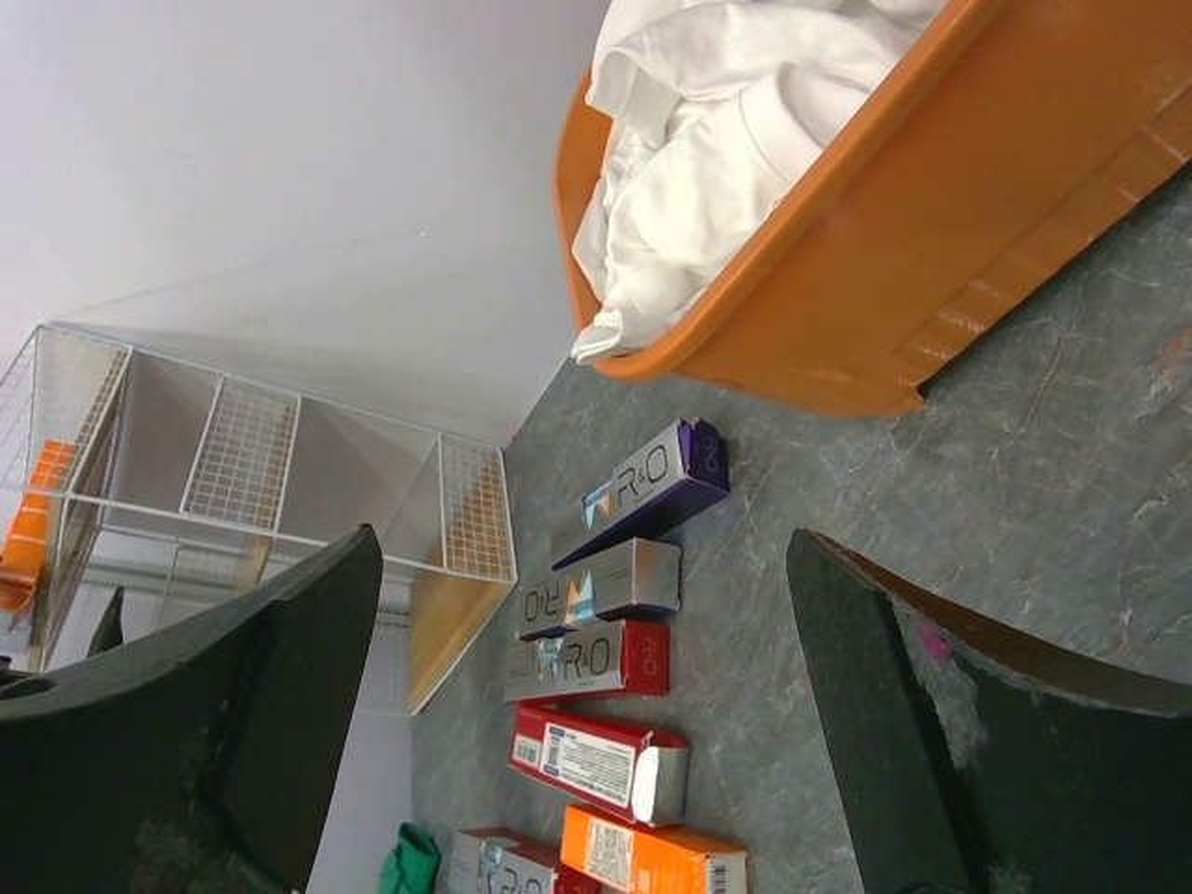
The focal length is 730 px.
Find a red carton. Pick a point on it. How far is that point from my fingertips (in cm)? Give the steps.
Where the fingertips would meet: at (583, 550), depth ≈ 14.9 cm
Red carton: at (626, 768), depth ≈ 46.6 cm
Ahead = object depth − fingertip depth = 46.6 − 14.9 = 31.7 cm
Right of the fingertips ≈ 2.4 cm
Down from the fingertips ≈ 18.5 cm
Distance = √(ahead² + right² + down²) = √(31.7² + 2.4² + 18.5²) = 36.8 cm
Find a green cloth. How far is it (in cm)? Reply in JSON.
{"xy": [406, 865], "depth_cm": 77.2}
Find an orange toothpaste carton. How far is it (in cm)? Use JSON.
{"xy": [630, 857], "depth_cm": 44.9}
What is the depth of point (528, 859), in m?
0.54
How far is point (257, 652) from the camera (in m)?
0.10
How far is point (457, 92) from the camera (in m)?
0.58
